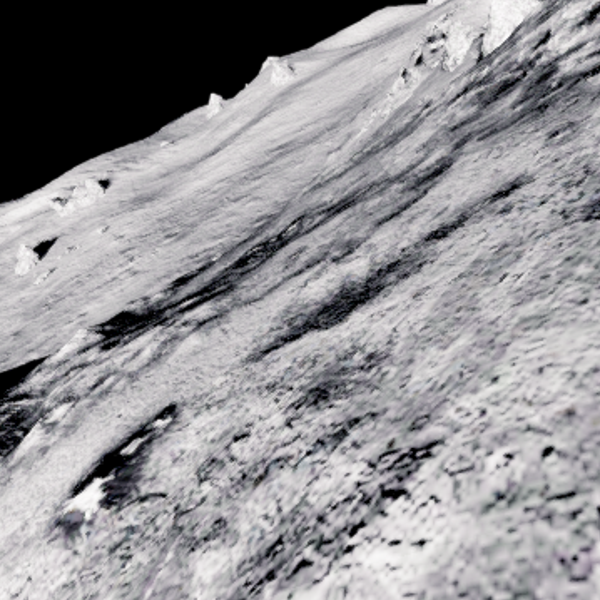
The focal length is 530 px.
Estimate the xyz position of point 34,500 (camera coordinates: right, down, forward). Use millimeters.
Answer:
(-1736, 1352, 3724)

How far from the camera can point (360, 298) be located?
3118 millimetres

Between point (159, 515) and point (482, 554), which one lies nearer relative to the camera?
point (482, 554)

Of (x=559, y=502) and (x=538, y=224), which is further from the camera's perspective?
(x=538, y=224)

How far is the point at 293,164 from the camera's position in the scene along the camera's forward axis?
4409cm

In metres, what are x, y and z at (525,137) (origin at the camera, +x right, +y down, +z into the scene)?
(1.56, -1.11, 3.65)

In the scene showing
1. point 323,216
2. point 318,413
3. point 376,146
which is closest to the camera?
point 318,413

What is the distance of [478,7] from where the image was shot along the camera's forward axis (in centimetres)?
4093

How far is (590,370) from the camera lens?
4.70 feet

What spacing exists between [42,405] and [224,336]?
9.85ft

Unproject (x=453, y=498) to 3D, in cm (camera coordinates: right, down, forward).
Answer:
(43, 56, 140)

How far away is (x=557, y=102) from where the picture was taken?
153 inches

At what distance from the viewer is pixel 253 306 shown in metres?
4.35

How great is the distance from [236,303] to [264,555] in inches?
123

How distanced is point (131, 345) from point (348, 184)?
319 centimetres

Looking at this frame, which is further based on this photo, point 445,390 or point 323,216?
point 323,216

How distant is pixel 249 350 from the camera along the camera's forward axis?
3535 millimetres

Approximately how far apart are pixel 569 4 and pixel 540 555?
6.46 meters

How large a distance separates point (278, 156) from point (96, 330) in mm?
43797

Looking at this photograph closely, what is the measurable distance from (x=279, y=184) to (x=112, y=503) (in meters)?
39.2

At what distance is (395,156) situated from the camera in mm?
6255

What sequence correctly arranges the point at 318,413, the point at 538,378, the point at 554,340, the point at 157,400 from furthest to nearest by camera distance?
the point at 157,400 → the point at 318,413 → the point at 554,340 → the point at 538,378

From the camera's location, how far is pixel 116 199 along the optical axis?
70.9 metres
